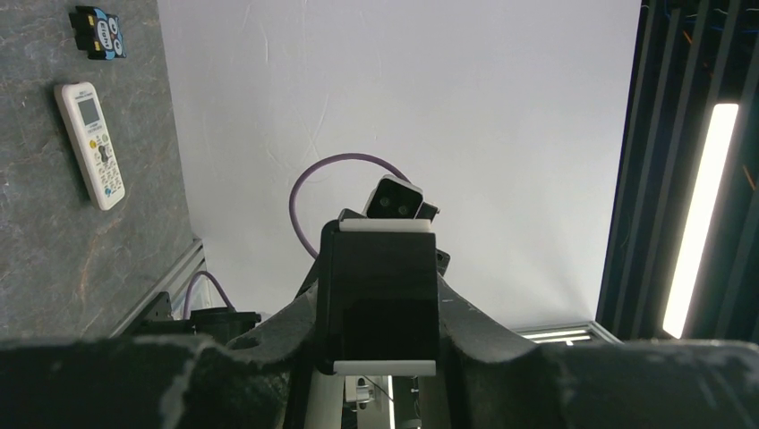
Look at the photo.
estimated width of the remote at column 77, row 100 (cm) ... 4
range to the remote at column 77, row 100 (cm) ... 38
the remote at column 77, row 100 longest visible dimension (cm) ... 13
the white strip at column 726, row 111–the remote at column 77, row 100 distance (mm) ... 2339
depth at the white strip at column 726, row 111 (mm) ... 1749
